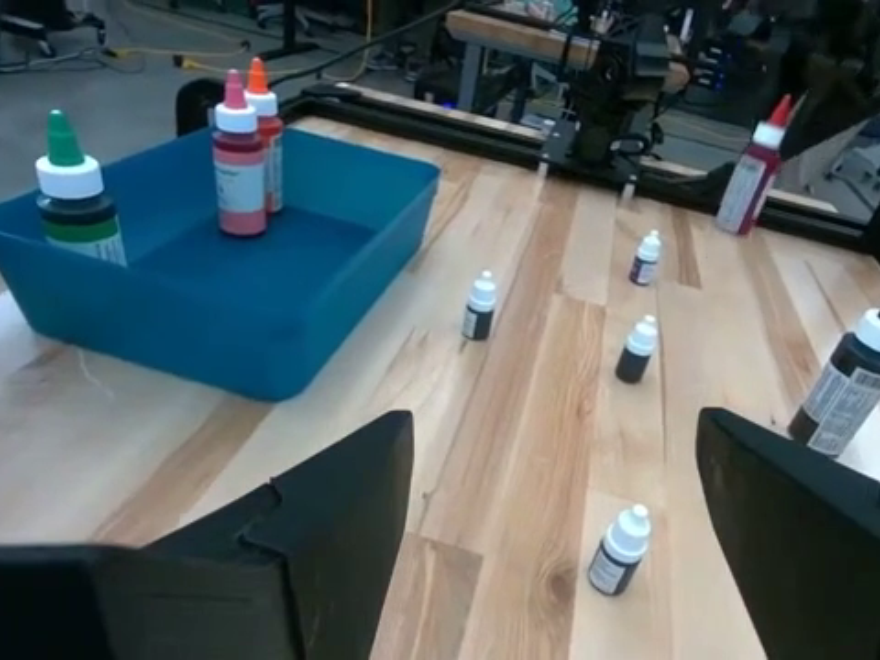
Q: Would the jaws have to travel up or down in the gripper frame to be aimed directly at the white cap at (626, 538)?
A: down
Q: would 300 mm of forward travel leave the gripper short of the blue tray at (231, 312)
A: no
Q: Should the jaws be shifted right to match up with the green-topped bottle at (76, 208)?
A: no
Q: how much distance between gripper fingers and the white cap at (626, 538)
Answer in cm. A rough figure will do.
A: roughly 16 cm
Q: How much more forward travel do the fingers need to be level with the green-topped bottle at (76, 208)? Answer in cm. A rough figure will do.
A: roughly 21 cm
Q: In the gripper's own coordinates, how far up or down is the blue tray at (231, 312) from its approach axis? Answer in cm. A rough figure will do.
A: down by 3 cm
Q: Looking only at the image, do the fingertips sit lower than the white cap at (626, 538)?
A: no
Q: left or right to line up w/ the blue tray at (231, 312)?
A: left
